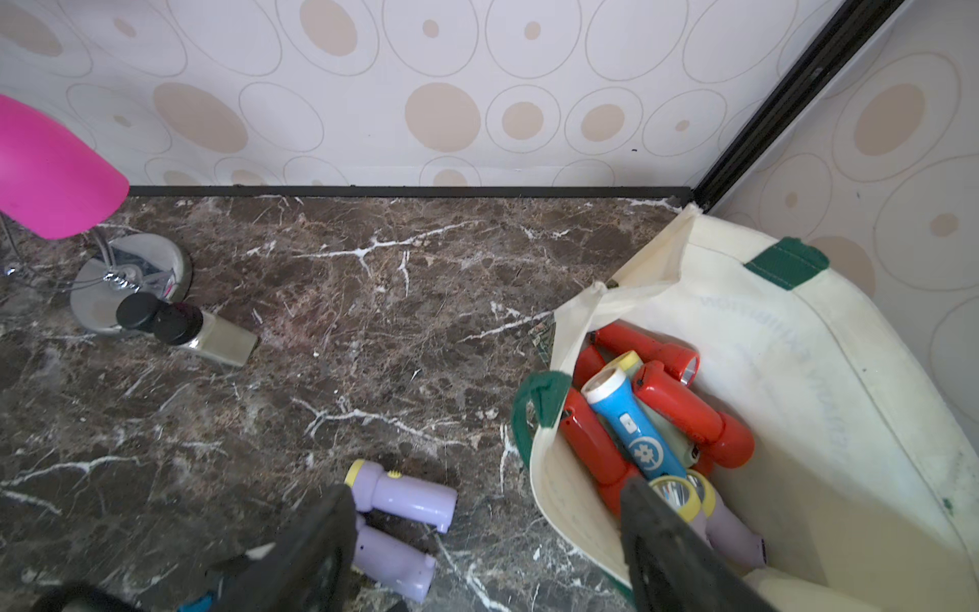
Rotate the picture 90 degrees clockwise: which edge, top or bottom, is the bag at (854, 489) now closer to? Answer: bottom
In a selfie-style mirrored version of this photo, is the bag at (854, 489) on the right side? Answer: no
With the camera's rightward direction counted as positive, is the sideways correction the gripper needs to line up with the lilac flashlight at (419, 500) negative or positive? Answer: negative
